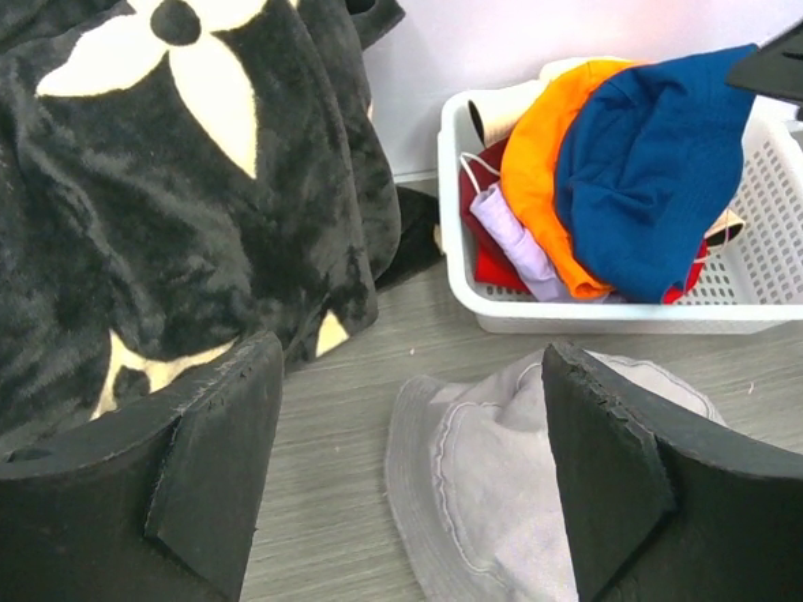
In this shot, the vertical image direction of the white basket at (781, 278) with respect to the blue hat is down.
The side of the image the white basket at (781, 278) must move toward to reach the blue hat is the left.
